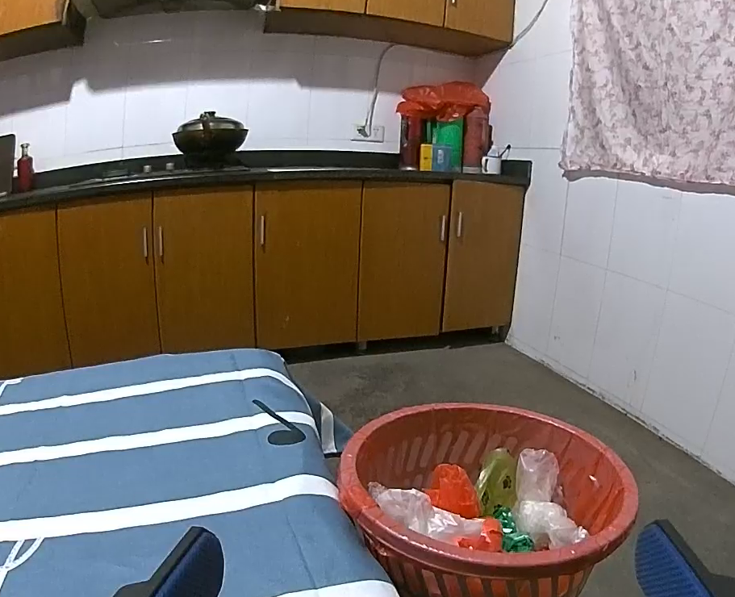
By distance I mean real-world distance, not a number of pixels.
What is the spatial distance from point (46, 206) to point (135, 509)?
159.5cm

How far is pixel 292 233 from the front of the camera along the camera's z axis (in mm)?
1838

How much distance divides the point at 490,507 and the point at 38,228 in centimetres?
175.6

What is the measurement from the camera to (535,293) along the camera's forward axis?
206.9 centimetres

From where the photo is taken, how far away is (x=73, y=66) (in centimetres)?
183.4

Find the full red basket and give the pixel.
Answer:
[487, 507]

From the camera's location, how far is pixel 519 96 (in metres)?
2.10

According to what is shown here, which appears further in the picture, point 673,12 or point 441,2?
point 441,2

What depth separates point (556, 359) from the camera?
194.5cm

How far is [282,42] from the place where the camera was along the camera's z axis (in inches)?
84.32

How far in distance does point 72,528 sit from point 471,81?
8.714ft

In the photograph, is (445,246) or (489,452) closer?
(489,452)

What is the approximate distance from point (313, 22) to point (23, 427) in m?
2.04

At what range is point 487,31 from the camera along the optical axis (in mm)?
2058

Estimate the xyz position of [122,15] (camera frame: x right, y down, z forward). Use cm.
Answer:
(-115.3, -134.5, 182.8)

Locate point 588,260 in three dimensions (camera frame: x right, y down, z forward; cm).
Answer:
(82.0, -16.6, 174.7)

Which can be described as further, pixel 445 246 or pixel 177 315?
pixel 445 246

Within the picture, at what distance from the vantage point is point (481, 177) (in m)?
2.02
